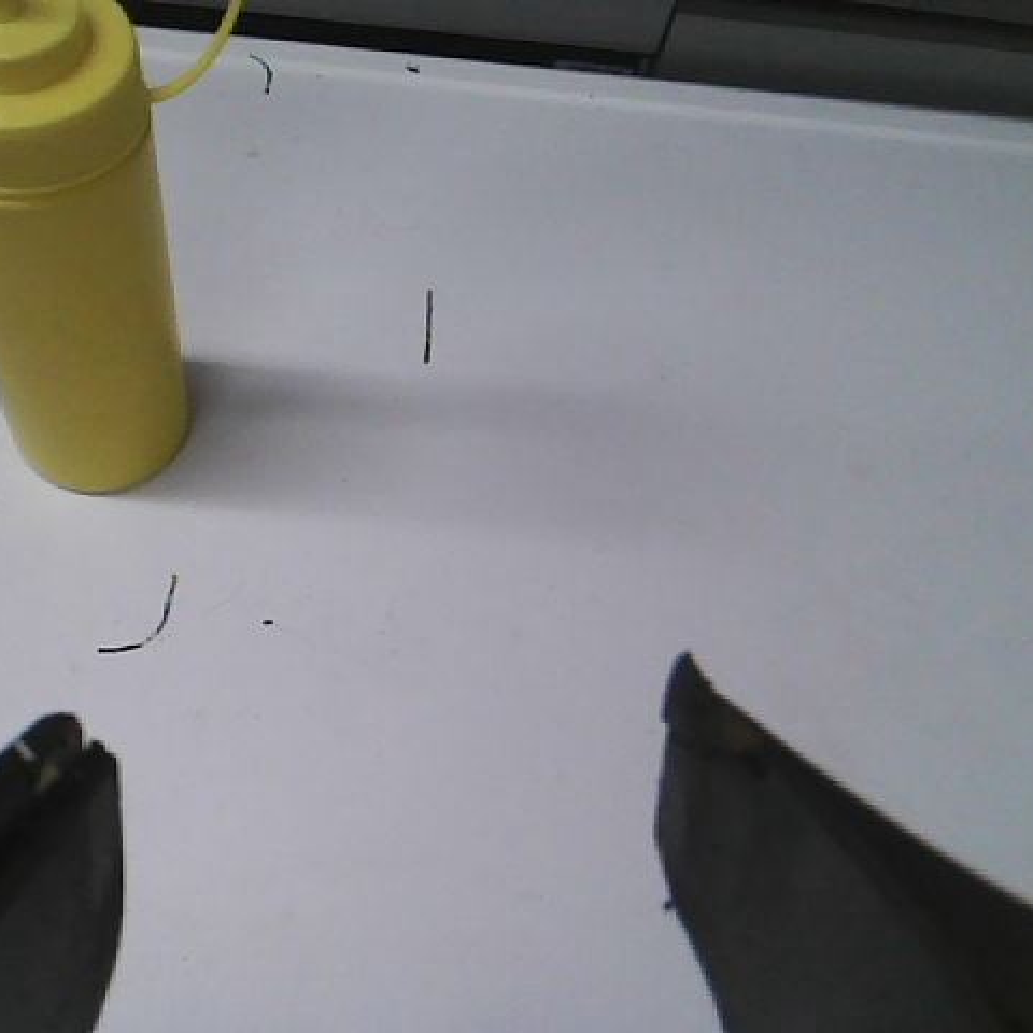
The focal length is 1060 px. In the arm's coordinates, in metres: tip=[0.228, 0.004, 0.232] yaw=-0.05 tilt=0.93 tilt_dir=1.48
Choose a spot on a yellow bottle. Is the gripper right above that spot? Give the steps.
Yellow bottle: at (20, 102)
Where the gripper would land: (351, 1028)
Offset right in the picture ≈ -0.079 m
Offset up in the picture ≈ 0.173 m
Picture right, in the arm's axes = (cos(yaw), sin(yaw)) = (cos(-0.05), sin(-0.05)) = (0.999, -0.050)
Picture up, in the arm's axes = (-sin(yaw), cos(yaw)) = (0.050, 0.999)
Move = offset right · picture right + offset up · picture up = -0.079 · (0.999, -0.050) + 0.173 · (0.050, 0.999) = (-0.070, 0.177) m
New position = tip + move = (0.228, 0.004) + (-0.070, 0.177) = (0.158, 0.181) m
Distance to move = √((-0.070)² + 0.177²) = 0.190 m
Lined up (within 0.02 m)? 0.190 ≥ 0.02, so no
